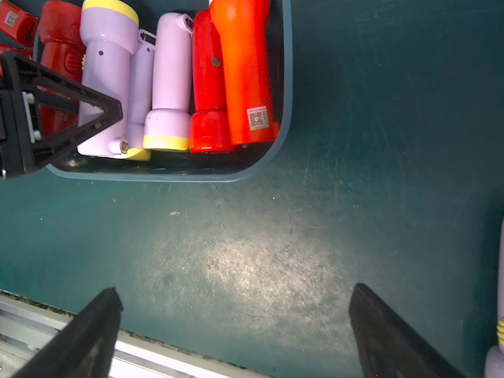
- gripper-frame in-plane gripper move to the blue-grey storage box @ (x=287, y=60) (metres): 0.041 to the right, 0.065 up
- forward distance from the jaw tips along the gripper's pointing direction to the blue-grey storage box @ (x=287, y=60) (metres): 0.125
